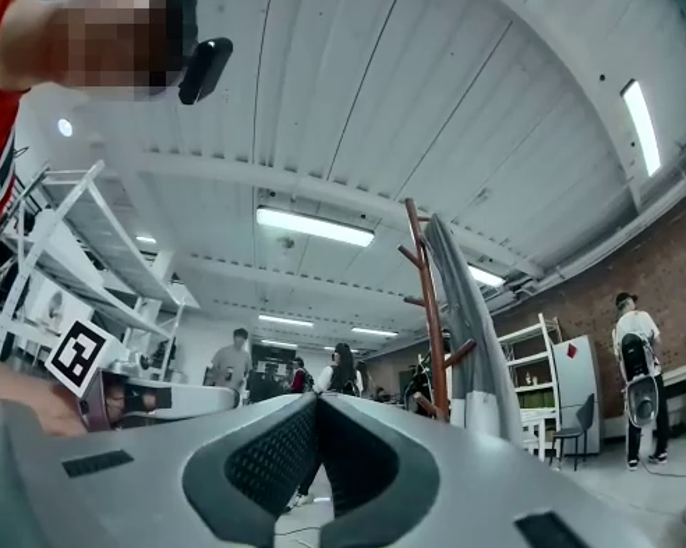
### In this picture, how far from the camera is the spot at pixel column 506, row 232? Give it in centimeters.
Roughly 246.7 cm from the viewpoint.

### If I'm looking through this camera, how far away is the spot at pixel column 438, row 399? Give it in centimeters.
Looks like 41.6 cm.

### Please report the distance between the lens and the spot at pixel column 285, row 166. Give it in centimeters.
179.9 cm from the camera.

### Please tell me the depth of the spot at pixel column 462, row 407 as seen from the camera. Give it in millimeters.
Estimated at 373 mm.

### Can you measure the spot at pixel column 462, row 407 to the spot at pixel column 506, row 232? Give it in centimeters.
The distance is about 297.6 cm.

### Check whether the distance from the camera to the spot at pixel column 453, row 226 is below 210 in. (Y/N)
Y

